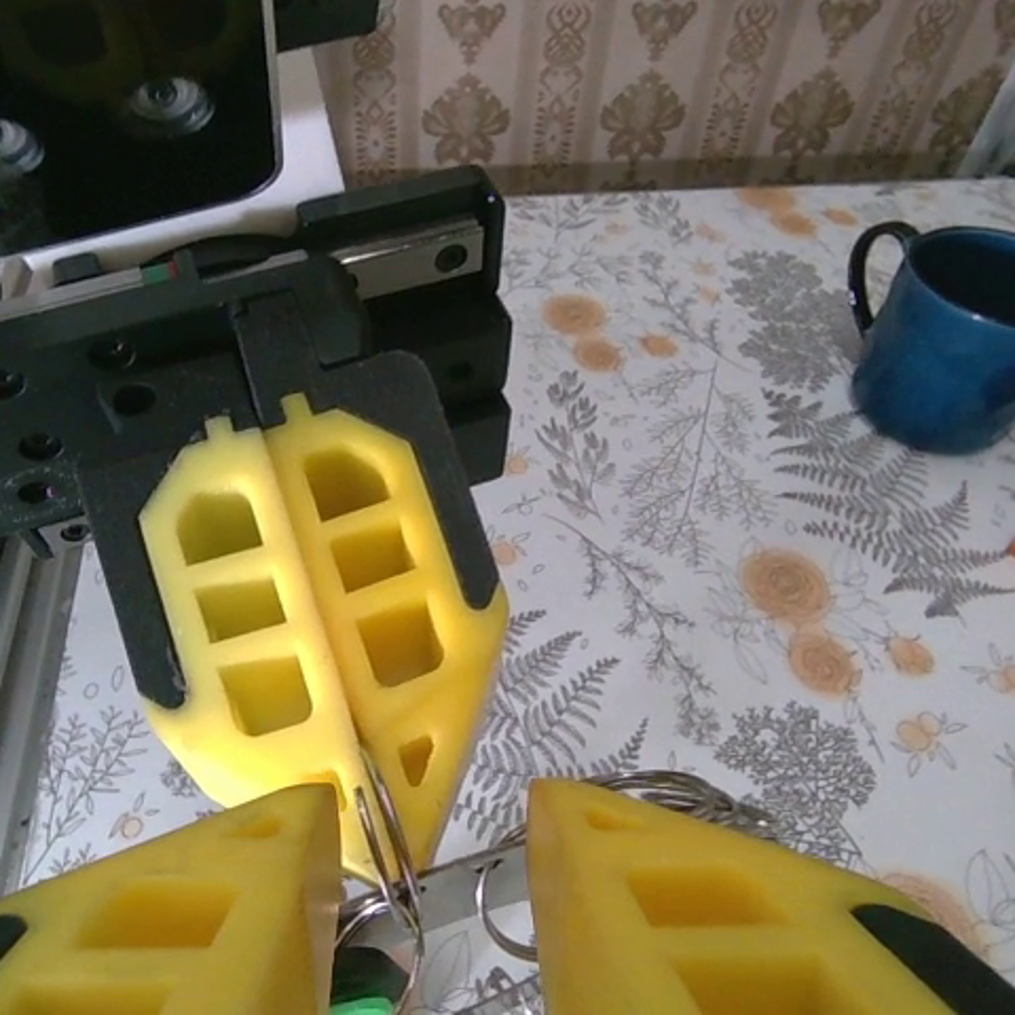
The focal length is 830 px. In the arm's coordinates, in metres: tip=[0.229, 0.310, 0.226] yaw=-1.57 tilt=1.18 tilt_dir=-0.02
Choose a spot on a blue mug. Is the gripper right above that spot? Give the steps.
Blue mug: pixel (961, 364)
Going straight down, the gripper lands at: (429, 867)
Error right in the picture ~ 0.262 m
Error up in the picture ~ 0.271 m
Picture right, in the arm's axes = (cos(yaw), sin(yaw)) = (cos(-1.57), sin(-1.57)) = (0.001, -1.000)
Picture up, in the arm's axes = (-sin(yaw), cos(yaw)) = (1.000, 0.001)
Move = error right * picture right + error up * picture up = 0.262 * (0.001, -1.000) + 0.271 * (1.000, 0.001) = (0.271, -0.262) m
Goal = tip + move = (0.229, 0.310) + (0.271, -0.262) = (0.500, 0.048) m
Distance to move = sqrt(0.271**2 + (-0.262)**2) = 0.377 m
Lined up (within 0.02 m)? 0.377 >= 0.02, so no
